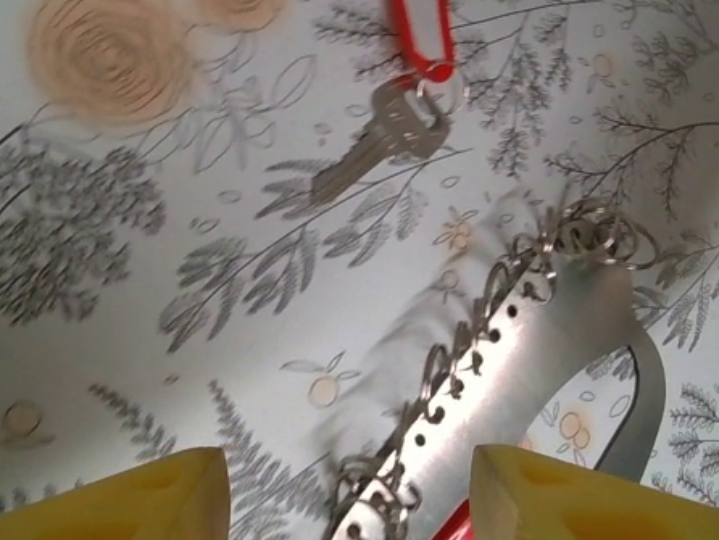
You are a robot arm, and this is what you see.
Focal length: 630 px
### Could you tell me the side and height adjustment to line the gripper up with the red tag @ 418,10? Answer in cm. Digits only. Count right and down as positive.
(2.3, -5.2)

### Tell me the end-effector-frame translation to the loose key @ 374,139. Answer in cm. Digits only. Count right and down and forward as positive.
(0.8, -1.8, 11.2)

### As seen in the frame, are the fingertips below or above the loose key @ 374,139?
below

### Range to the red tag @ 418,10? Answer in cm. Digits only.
19.8

